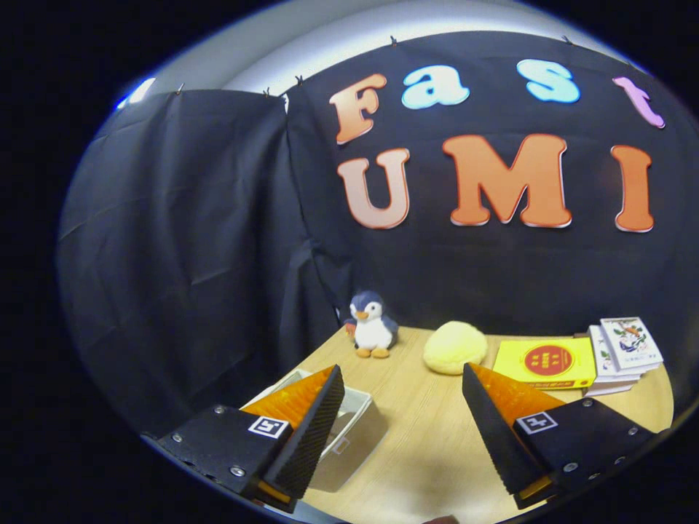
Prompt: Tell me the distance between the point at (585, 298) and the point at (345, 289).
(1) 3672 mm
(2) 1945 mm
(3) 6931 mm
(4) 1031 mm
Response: 4

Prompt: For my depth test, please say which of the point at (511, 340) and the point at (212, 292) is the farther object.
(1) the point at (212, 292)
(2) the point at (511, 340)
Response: 1

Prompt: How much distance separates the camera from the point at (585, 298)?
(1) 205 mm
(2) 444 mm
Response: 2

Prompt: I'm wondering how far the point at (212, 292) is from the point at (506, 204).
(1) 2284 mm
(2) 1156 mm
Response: 2

